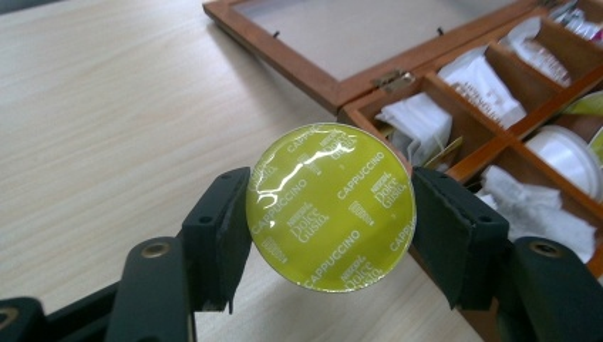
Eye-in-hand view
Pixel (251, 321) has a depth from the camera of 15.8 cm.
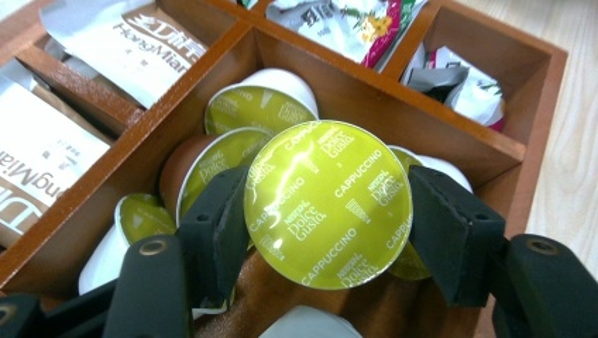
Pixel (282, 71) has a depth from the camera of 13.5 cm.
